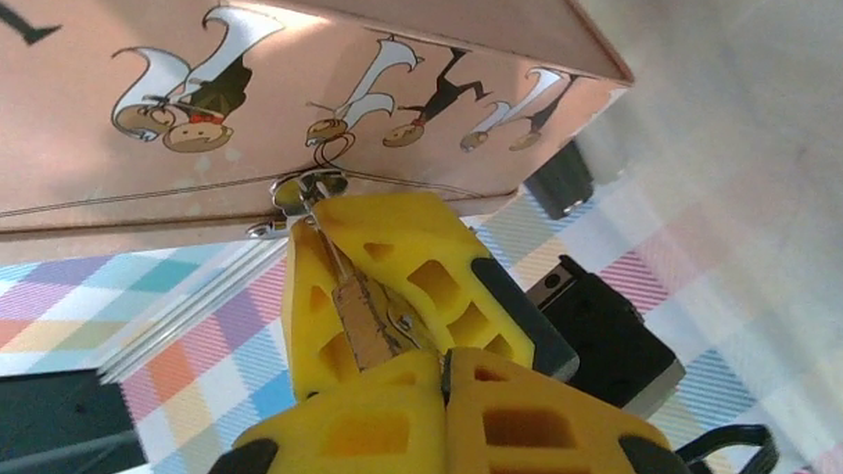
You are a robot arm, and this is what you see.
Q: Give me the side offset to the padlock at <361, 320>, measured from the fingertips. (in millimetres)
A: 16 millimetres left
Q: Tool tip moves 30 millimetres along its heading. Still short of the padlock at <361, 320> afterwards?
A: No
